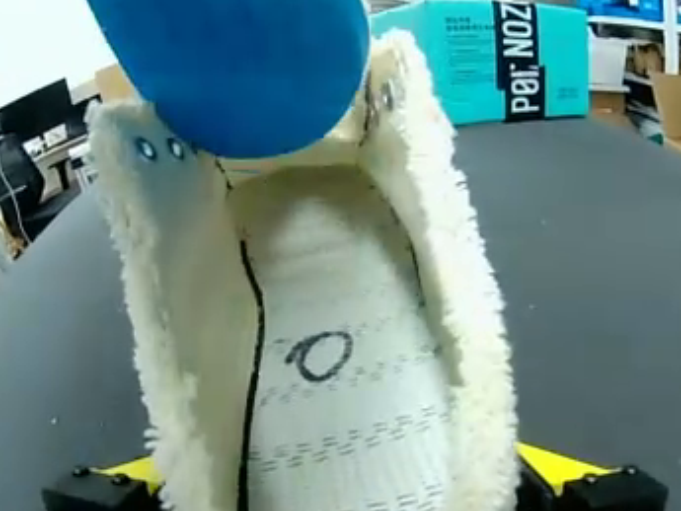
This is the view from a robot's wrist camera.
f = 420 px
Q1. Distance of point x=202, y=399 from the lens? Reply in plain English.
A1. Its depth is about 8.5 cm.

Q2. Depth estimate for point x=490, y=40, please. Reply in plain English.
A2. I'd say 38.7 cm.

Q3. Say the depth of point x=593, y=241. Reply in plain English.
A3. 19.2 cm, roughly.

Q4. Quick sanity check: point x=597, y=131 more than 20 cm out from the camera? Reply YES or NO.
A4. YES

Q5. Please give distance of point x=490, y=40 from point x=56, y=168. Reply in plain English.
A5. About 269.0 cm.

